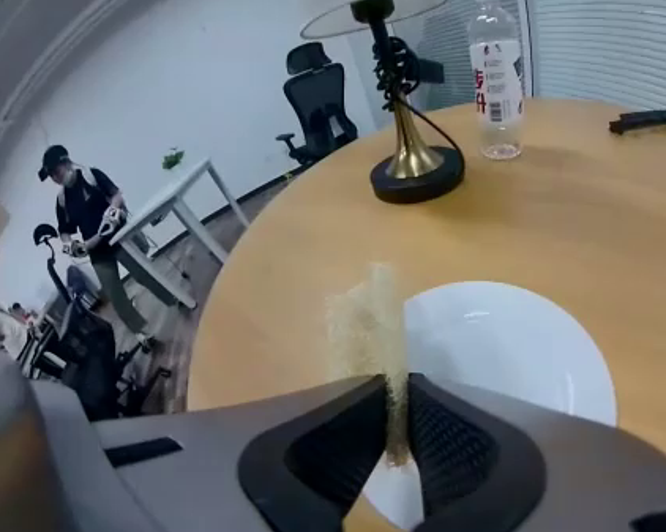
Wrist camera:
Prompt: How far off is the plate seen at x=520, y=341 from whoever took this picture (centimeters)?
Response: 11.1

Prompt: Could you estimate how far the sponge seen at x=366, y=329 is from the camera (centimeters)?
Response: 11.5

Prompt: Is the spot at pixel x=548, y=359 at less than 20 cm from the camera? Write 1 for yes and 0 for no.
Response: 1

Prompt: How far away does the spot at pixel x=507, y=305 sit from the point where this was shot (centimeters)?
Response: 12.8

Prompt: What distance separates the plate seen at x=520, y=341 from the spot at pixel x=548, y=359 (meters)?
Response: 0.020

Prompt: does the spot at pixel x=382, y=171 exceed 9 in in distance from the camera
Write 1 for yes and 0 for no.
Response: 1

